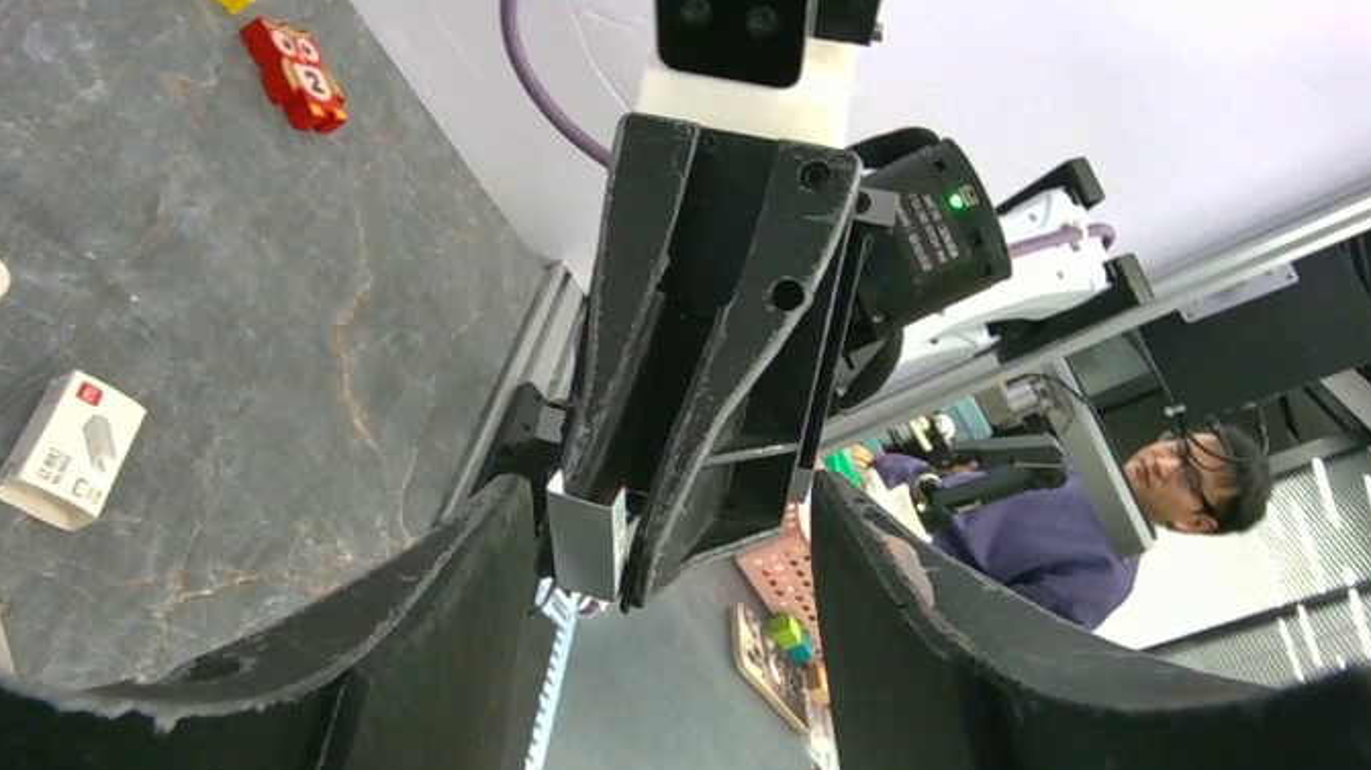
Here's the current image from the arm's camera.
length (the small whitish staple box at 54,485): 55 millimetres
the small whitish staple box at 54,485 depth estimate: 310 millimetres
